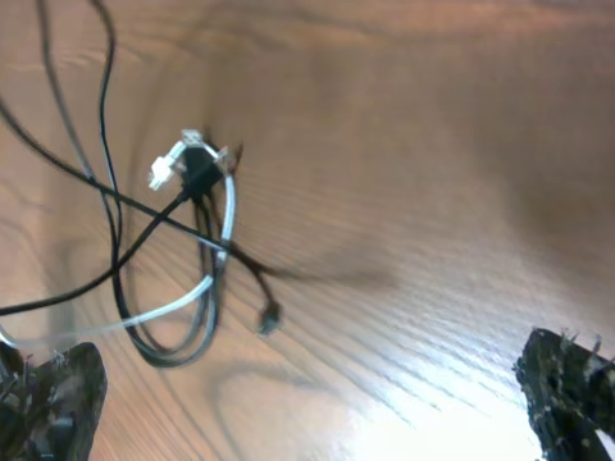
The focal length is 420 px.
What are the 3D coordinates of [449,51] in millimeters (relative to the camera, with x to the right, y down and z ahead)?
(63, -80, 186)

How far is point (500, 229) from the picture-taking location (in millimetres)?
164

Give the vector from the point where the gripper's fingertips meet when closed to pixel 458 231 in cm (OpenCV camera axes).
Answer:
(6.5, -3.4, 8.0)

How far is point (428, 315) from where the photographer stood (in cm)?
17.9

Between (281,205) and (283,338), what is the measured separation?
7.6 centimetres

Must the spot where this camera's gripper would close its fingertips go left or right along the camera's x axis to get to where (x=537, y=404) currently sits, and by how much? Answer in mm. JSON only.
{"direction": "right", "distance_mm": 51}

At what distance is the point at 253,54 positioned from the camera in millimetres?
278

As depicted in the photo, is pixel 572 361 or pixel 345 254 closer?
pixel 572 361

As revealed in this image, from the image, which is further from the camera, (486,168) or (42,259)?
(42,259)

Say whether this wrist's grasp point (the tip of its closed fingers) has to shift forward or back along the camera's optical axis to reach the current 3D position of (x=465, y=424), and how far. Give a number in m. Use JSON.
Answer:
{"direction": "forward", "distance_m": 0.069}

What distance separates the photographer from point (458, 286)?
0.172 m

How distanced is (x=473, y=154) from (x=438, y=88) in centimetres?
3.6

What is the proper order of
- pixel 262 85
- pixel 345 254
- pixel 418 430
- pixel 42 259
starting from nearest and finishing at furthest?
pixel 418 430, pixel 345 254, pixel 262 85, pixel 42 259

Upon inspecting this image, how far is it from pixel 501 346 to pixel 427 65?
12.6cm

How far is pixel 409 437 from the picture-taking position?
17.8cm

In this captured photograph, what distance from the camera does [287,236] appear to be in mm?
239

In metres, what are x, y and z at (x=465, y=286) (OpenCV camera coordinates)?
(0.064, 0.023, 0.170)

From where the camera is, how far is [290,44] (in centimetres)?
25.5

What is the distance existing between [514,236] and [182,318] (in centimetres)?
22.6

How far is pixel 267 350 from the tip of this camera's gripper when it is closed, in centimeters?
15.0

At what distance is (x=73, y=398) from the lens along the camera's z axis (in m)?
0.081

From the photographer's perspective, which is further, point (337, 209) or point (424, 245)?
point (337, 209)

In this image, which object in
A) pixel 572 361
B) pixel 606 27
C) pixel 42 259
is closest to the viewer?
pixel 572 361

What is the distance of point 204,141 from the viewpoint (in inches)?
11.87

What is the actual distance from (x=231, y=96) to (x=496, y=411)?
244 millimetres

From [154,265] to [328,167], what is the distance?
18.3cm

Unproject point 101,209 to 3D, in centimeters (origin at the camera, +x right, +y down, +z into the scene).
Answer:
(-20.6, -2.1, 41.2)
